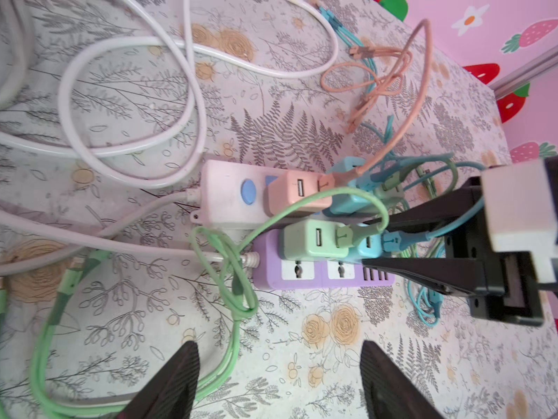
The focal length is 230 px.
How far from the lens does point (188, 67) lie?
22.3 centimetres

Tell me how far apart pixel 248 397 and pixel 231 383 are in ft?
0.07

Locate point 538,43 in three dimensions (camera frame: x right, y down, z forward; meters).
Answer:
(0.635, -0.377, 0.586)

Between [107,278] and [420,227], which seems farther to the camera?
[420,227]

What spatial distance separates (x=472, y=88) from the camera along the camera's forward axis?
59.0cm

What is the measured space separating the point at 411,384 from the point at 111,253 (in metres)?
0.20

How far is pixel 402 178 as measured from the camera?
0.20 m

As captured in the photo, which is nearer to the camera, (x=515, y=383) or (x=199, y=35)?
(x=199, y=35)

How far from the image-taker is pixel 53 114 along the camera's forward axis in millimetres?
179

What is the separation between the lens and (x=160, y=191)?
7.86 inches

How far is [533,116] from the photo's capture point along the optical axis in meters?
0.64

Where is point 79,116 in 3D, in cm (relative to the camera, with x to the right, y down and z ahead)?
(-15.5, -6.8, 18.7)

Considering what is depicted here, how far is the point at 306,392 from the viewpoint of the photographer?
213mm

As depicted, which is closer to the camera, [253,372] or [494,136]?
[253,372]

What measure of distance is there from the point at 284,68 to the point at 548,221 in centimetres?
28.9

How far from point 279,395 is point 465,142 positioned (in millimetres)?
572

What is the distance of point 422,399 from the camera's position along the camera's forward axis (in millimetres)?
62

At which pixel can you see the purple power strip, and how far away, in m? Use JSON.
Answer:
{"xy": [267, 256], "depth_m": 0.196}
